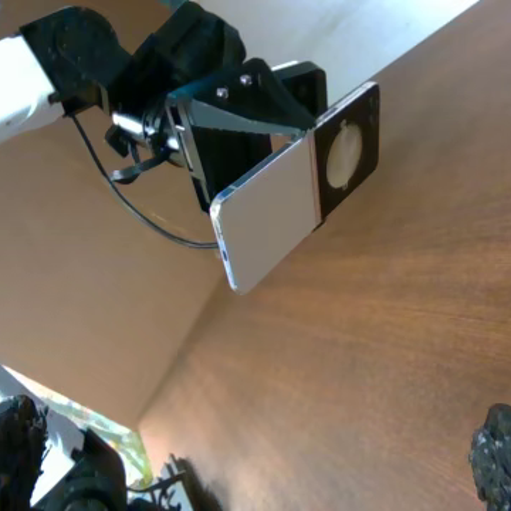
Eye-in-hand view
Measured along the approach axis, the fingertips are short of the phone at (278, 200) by 19.0 cm.
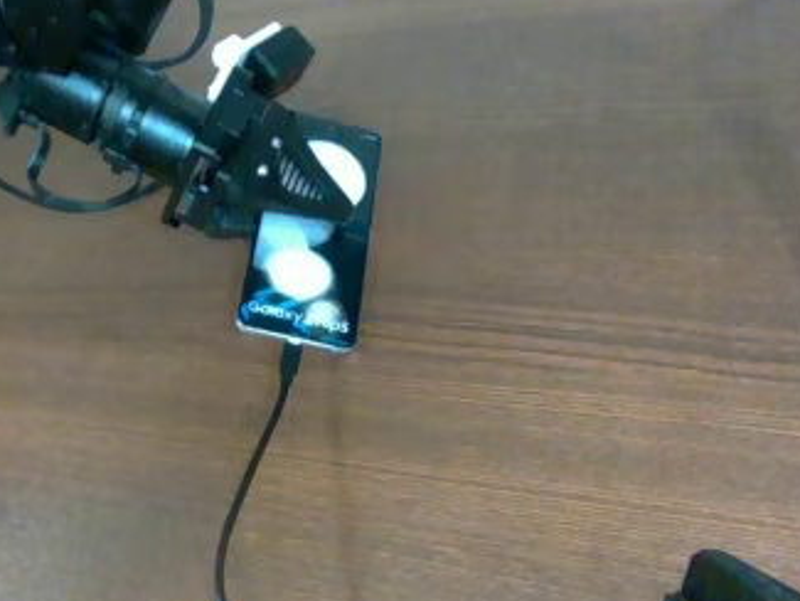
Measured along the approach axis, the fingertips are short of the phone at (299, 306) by 36.3 cm.
